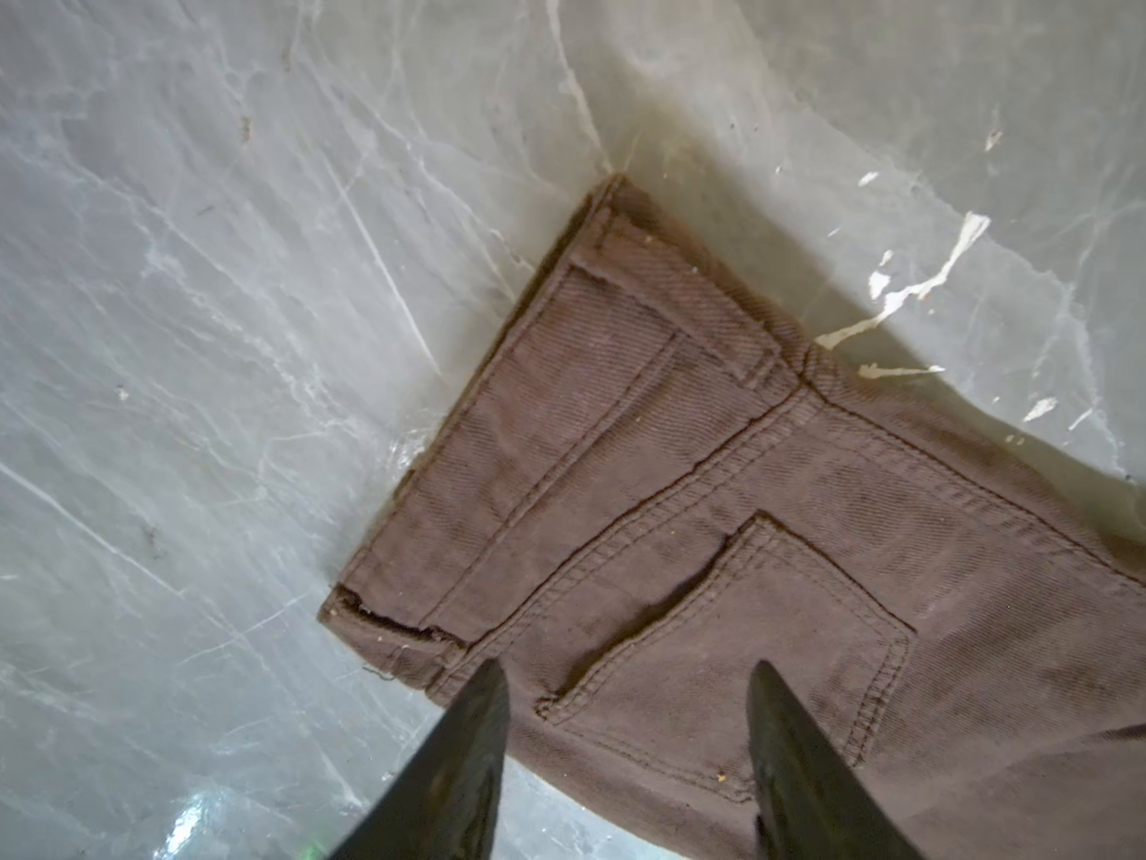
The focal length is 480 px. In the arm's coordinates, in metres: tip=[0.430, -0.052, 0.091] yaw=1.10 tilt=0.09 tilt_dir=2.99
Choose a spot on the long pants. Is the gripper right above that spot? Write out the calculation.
Long pants: pixel (667, 461)
Going straight down, the gripper lands at: (622, 490)
Gap right in the picture ≈ 0.014 m
Gap up in the picture ≈ 0.012 m
Picture right, in the arm's axes = (cos(yaw), sin(yaw)) = (cos(1.10), sin(1.10)) = (0.454, 0.891)
Picture up, in the arm's axes = (-sin(yaw), cos(yaw)) = (-0.891, 0.454)
Move = gap right × picture right + gap up × picture up = 0.014 × (0.454, 0.891) + 0.012 × (-0.891, 0.454) = (-0.004, 0.018) m
Goal = tip + move = (0.430, -0.052) + (-0.004, 0.018) = (0.426, -0.034) m
Length of the move = √((-0.004)² + 0.018²) = 0.018 m
Lined up (within 0.02 m)? 0.018 < 0.02, so yes
